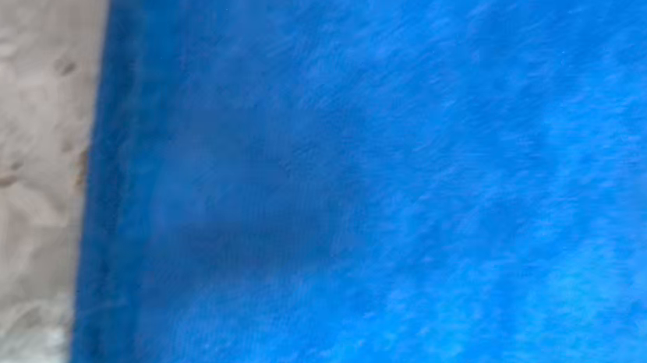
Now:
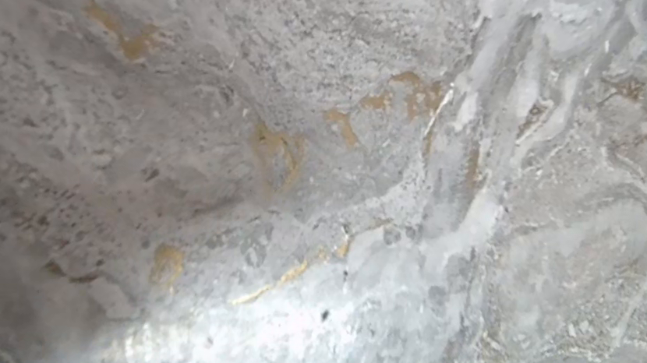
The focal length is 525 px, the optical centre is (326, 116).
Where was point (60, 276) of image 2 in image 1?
out of view
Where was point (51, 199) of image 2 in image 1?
out of view
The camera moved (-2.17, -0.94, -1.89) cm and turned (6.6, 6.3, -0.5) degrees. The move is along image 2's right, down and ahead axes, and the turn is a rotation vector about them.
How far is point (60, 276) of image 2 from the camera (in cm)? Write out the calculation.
Same point in image 1: out of view, so can't triangulate
Depth ≈ 10.5 cm
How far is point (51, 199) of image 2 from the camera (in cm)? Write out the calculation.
Same point in image 1: out of view, so can't triangulate
Depth ≈ 10.3 cm
